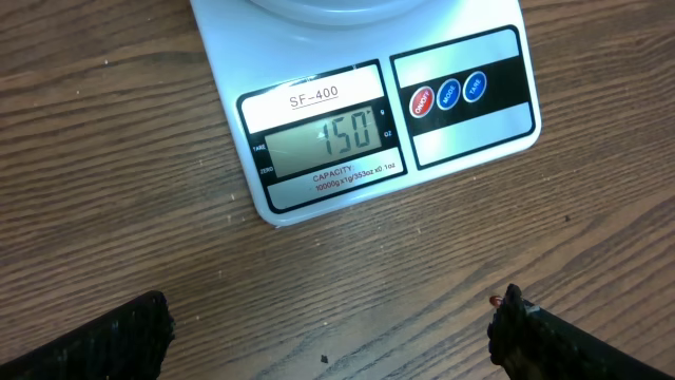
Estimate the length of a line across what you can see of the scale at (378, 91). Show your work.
Real size ≈ 15.1 cm
Edges: (227, 116), (523, 25)
Apparent size = √((523 - 227)² + (116 - 25)²) = 310 px
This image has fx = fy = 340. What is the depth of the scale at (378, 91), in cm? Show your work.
Distance = focal length · real size / apparent size = 340 · 15.1 / 310 = 16.6 cm
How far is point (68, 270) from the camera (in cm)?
15.9
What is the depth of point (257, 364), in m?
0.171
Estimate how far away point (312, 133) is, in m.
0.158
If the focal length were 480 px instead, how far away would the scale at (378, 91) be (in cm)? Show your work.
Distance = focal length · real size / apparent size = 480 · 15.1 / 310 = 23.4 cm
